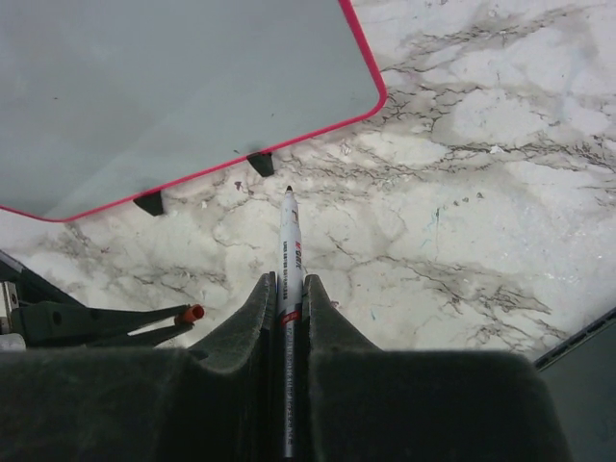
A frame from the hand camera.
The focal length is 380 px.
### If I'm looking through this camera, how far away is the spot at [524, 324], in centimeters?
28.6 centimeters.

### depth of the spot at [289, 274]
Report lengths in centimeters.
Close to 14.1 centimeters.

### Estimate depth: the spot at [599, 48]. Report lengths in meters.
0.271 meters from the camera.

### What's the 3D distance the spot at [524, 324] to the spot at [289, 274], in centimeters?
About 23.1 centimeters apart.

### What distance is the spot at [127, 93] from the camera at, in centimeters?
It's roughly 26.8 centimeters from the lens.

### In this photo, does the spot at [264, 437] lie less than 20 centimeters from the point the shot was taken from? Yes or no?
yes

